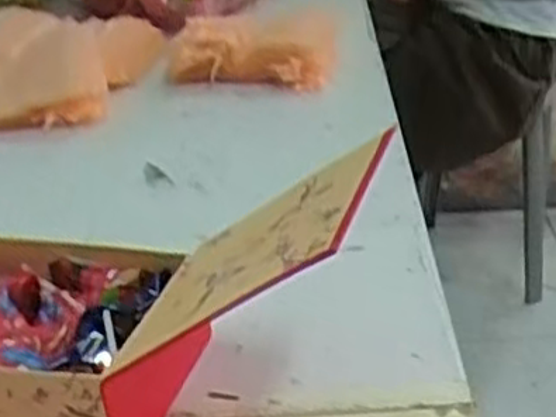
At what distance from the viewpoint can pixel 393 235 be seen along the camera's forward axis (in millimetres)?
616

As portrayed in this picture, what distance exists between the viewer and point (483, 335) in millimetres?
1670

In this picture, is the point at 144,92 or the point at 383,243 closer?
the point at 383,243

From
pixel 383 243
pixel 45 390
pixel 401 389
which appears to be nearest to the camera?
pixel 45 390

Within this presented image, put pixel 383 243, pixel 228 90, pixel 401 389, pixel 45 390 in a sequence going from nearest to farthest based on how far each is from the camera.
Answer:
pixel 45 390, pixel 401 389, pixel 383 243, pixel 228 90

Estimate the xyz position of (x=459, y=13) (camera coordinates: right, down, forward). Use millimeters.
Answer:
(328, -349, 1648)

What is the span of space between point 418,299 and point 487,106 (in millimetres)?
1128

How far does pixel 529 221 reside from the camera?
6.630 ft

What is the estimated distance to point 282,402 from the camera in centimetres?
46.6

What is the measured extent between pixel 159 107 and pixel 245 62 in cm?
9.7

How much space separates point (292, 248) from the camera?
0.368 m

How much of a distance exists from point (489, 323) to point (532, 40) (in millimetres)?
531

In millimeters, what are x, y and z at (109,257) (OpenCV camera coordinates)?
(-93, 28, 511)

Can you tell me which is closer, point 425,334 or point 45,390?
point 45,390

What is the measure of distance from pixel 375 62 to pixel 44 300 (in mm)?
540

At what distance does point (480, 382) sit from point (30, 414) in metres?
1.196

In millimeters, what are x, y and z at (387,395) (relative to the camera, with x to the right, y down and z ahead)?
(58, 99, 469)

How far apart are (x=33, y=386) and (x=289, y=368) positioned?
5.37 inches

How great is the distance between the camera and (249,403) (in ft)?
1.531

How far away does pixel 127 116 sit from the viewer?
81.1 cm

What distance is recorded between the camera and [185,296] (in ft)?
1.378

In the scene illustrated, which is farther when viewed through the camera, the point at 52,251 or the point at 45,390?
the point at 52,251

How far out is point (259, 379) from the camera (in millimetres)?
479
